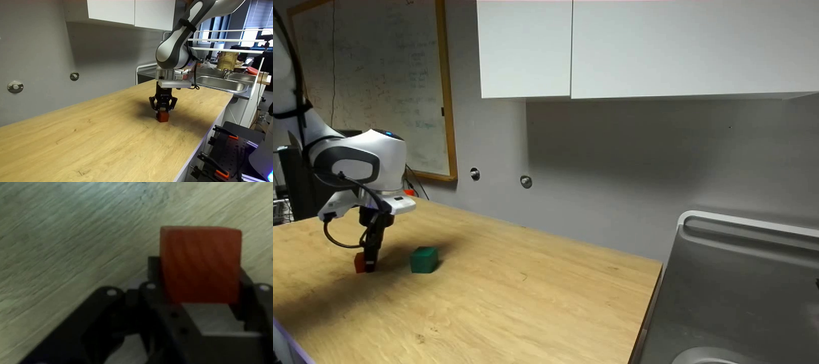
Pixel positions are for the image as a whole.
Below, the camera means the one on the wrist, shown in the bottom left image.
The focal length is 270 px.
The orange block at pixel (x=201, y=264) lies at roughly 0.137 m from the camera.
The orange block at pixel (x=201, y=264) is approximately 0.040 m in width.
